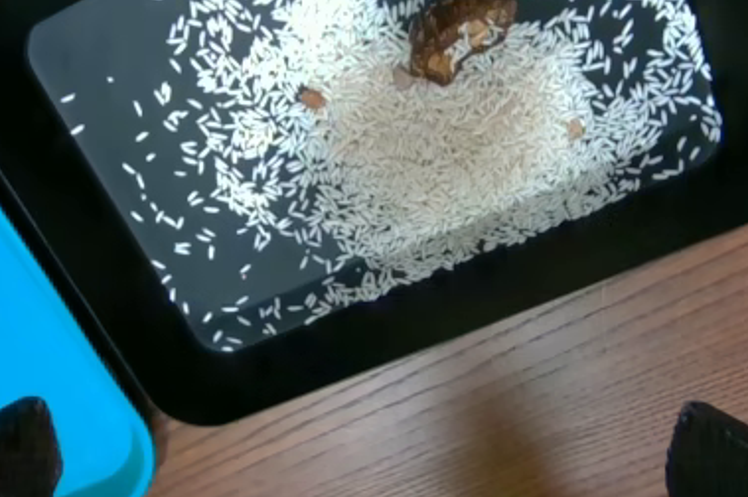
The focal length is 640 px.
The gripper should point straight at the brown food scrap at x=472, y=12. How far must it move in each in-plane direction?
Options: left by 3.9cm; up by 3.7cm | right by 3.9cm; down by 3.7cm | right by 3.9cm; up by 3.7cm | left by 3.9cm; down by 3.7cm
right by 3.9cm; up by 3.7cm
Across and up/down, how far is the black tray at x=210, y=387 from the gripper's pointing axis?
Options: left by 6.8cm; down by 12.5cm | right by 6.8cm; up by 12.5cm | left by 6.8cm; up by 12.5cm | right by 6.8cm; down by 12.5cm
left by 6.8cm; down by 12.5cm
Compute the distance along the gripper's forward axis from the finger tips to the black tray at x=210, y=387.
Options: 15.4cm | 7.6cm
15.4cm
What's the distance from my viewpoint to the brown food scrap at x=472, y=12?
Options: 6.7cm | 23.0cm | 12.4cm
23.0cm
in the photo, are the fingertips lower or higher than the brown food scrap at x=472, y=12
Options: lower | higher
lower
